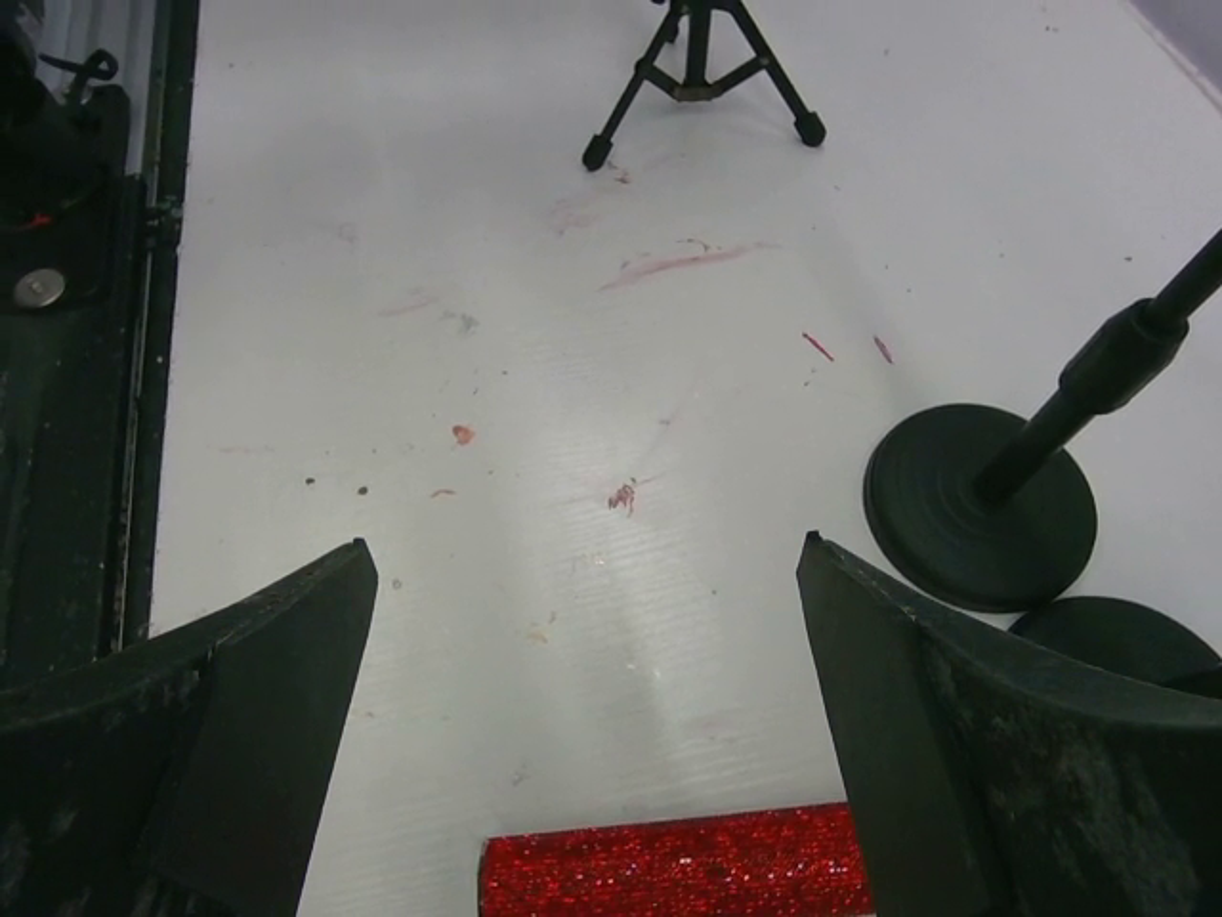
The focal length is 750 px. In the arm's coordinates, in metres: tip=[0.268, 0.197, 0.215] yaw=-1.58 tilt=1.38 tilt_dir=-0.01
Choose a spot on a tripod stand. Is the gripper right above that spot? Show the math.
Tripod stand: at (694, 90)
Where the gripper would land: (596, 735)
Error right in the image ≈ 0.062 m
Error up in the image ≈ 0.400 m
Image right, in the arm's axes = (cos(yaw), sin(yaw)) = (cos(-1.58), sin(-1.58)) = (-0.009, -1.000)
Image up, in the arm's axes = (-sin(yaw), cos(yaw)) = (1.000, -0.009)
Move = error right · image right + error up · image up = 0.062 · (-0.009, -1.000) + 0.400 · (1.000, -0.009) = (0.399, -0.066) m
New position = tip + move = (0.268, 0.197) + (0.399, -0.066) = (0.667, 0.131) m
Length of the move = √(0.399² + (-0.066)²) = 0.404 m
Lined up (within 0.02 m)? 0.404 ≥ 0.02, so no
